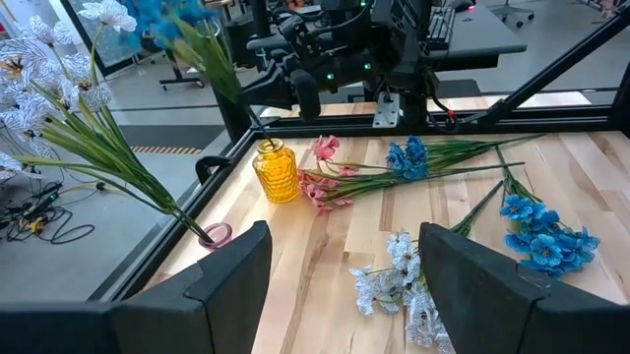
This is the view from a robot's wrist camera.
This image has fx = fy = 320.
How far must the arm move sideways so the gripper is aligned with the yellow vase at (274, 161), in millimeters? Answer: 82 mm left or so.
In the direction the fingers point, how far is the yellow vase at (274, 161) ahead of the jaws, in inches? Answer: Still 15.7 in.
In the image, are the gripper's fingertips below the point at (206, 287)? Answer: No.
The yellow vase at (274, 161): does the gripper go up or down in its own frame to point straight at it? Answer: Go down.
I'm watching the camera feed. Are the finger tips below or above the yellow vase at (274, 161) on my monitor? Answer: The finger tips appear below the yellow vase at (274, 161) in the picture.
